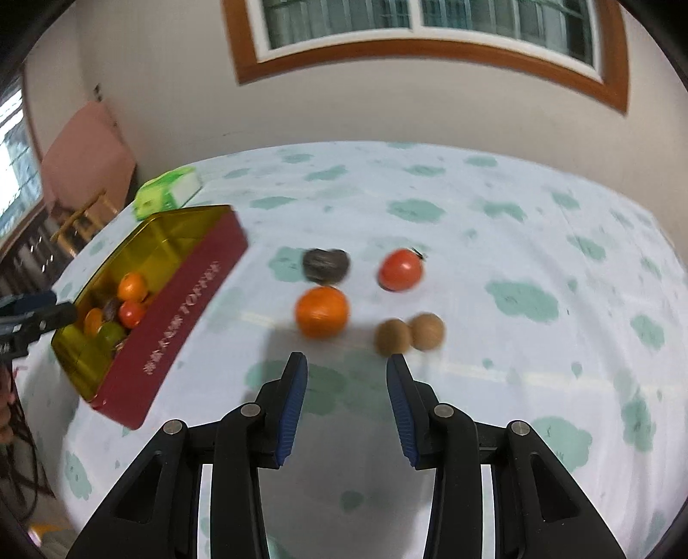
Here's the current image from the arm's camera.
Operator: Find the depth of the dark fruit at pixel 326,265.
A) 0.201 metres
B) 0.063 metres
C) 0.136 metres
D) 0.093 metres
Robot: A
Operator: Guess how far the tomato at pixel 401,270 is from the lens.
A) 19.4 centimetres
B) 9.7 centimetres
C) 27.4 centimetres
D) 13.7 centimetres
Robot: A
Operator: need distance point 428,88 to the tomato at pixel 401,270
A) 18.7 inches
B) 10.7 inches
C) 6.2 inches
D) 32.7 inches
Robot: D
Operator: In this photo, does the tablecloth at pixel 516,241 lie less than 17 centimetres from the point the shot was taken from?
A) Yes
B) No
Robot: B
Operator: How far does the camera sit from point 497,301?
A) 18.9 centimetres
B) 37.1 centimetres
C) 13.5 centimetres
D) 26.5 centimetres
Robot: A
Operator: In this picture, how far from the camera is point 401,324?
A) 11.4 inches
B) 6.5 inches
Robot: B
